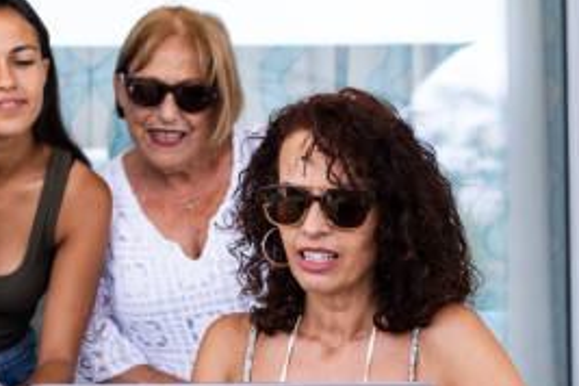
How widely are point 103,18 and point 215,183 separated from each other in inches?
23.2

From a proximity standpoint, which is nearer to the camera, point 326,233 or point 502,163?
point 326,233

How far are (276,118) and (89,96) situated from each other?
93 centimetres

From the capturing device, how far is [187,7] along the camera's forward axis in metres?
2.79

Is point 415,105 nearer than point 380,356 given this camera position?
No

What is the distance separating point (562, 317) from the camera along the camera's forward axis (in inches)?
121

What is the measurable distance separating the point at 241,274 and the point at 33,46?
629 millimetres

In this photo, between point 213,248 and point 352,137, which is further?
point 213,248

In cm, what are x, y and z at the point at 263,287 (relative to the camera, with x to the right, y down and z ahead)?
(-5, 17, 219)

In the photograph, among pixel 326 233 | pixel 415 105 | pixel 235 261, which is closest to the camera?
pixel 326 233

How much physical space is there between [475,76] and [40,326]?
4.10 ft

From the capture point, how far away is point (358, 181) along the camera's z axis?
200 centimetres

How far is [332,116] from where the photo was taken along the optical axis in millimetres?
2026

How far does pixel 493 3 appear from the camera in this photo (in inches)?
123

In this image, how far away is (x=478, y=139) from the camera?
3089 mm

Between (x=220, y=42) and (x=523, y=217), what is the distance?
0.95 metres

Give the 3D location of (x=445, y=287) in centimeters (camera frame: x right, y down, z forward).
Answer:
(26, 16, 205)

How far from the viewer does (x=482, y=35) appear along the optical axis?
3.11 meters

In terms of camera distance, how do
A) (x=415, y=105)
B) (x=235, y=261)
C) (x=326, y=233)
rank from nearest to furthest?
(x=326, y=233) < (x=235, y=261) < (x=415, y=105)

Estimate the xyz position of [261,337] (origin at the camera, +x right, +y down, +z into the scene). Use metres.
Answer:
(-0.05, 0.25, 2.14)

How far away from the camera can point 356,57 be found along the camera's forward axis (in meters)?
3.06

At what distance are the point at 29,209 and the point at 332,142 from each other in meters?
0.77

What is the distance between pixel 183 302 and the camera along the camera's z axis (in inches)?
103
